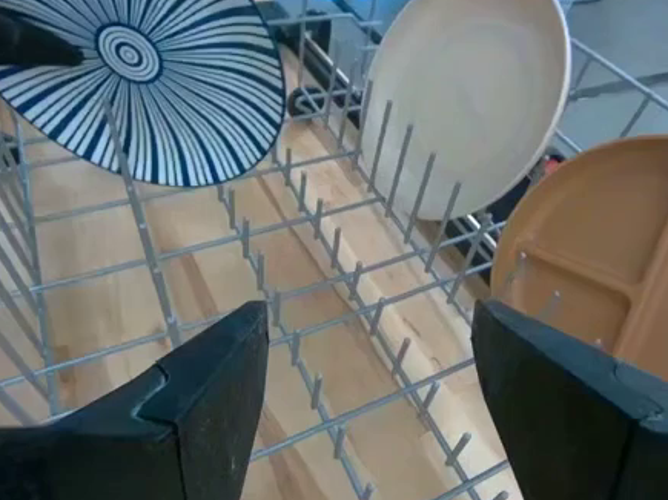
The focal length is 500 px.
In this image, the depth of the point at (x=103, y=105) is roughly 0.351 metres.
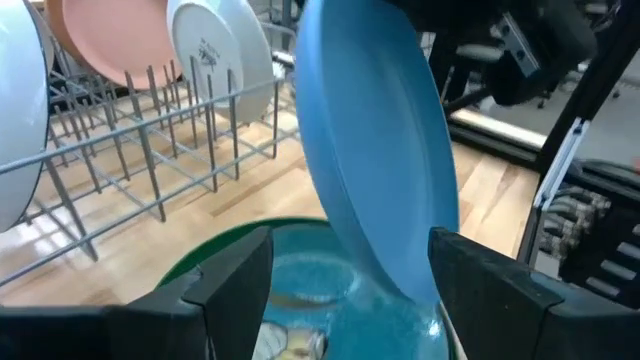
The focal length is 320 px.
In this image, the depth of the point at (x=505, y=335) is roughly 0.069 metres.
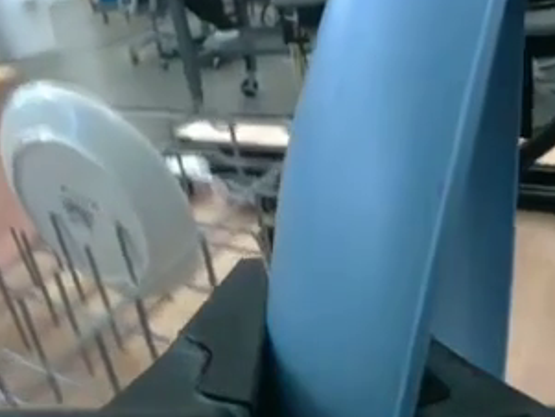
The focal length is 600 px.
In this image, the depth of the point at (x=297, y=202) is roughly 0.075 metres.
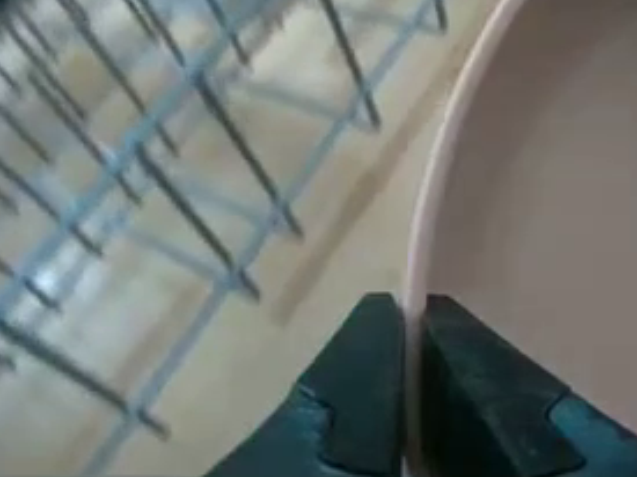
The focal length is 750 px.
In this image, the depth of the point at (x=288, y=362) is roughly 0.351 metres.
